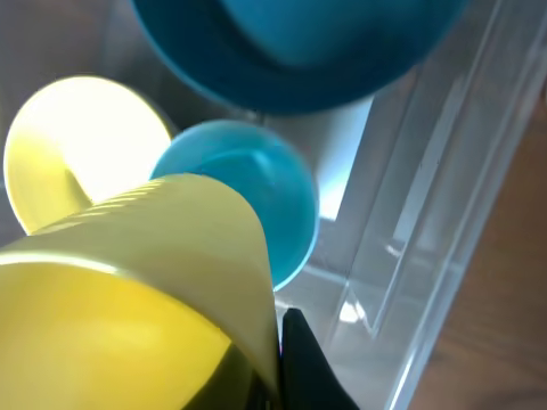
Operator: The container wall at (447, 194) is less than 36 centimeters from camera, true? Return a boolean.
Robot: True
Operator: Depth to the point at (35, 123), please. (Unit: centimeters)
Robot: 23.4 centimeters from the camera.
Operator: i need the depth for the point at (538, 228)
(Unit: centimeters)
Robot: That's 25.6 centimeters.
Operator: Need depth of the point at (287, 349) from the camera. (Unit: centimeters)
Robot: 7.4 centimeters, roughly.
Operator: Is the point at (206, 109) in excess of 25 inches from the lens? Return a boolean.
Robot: False
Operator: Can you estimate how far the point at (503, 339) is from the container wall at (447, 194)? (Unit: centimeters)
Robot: ~11.7 centimeters
